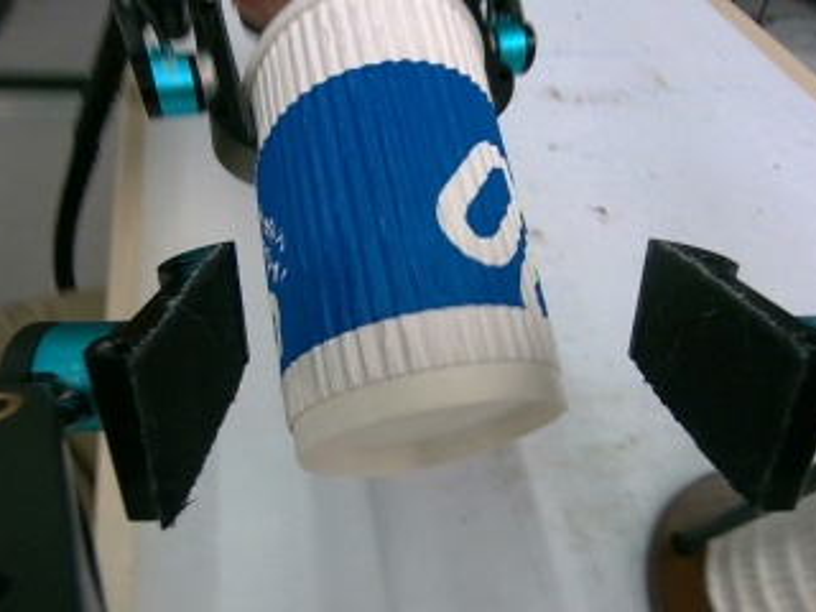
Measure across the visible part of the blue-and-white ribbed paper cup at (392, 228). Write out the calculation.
Physical span ~ 5.4 cm
Endpoints: (266, 248), (518, 209)
Span in the image = sqrt((518 - 266)**2 + (248 - 209)**2) = 255 px
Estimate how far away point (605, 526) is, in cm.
22.0
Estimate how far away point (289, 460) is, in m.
0.22
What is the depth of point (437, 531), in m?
0.21
